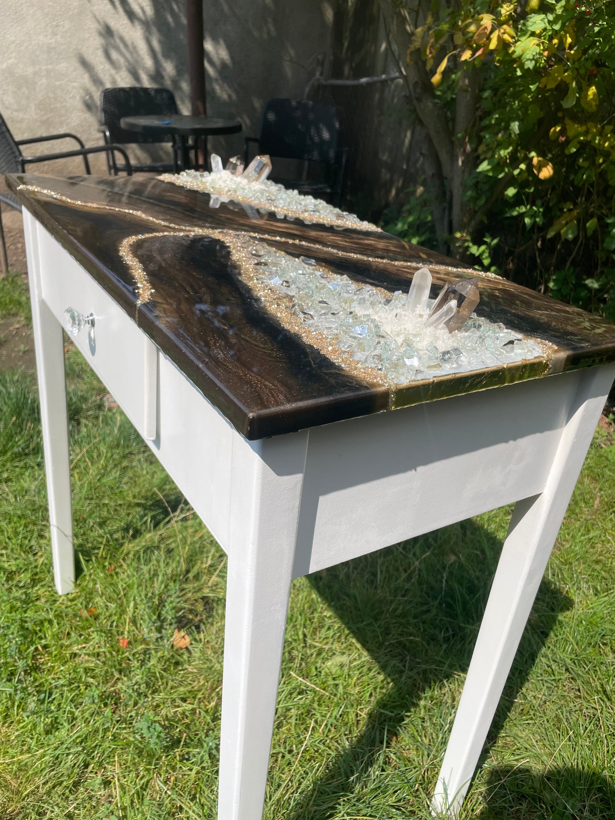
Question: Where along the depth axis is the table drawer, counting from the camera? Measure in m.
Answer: 1.65

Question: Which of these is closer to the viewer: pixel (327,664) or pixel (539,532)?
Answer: pixel (539,532)

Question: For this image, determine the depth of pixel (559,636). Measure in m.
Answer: 2.37

